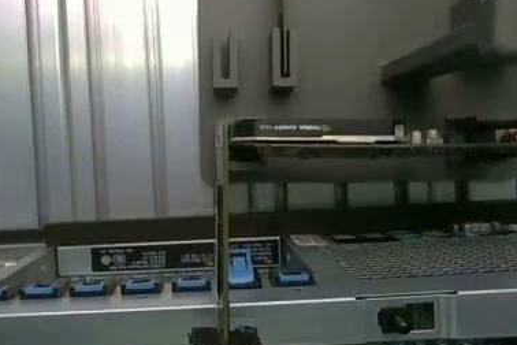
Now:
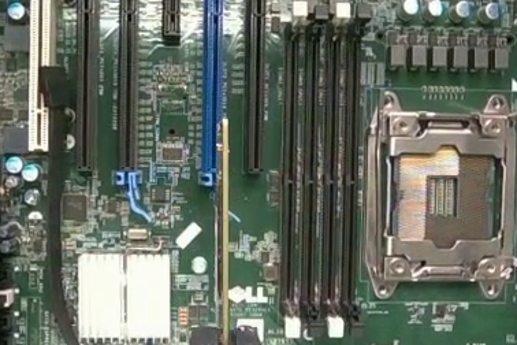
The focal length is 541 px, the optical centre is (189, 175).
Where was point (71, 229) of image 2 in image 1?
out of view
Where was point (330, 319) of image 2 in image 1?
out of view
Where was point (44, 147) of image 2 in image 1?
out of view
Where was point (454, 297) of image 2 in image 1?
out of view
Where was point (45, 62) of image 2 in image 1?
out of view
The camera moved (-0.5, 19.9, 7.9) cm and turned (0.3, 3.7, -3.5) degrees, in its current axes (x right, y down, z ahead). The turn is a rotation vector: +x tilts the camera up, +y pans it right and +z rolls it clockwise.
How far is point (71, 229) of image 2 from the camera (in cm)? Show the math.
Same point in image 1: out of view, so can't triangulate
Depth by eye ≈ 26.4 cm
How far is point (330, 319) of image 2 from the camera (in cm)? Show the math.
Same point in image 1: out of view, so can't triangulate
Depth by eye ≈ 25.3 cm
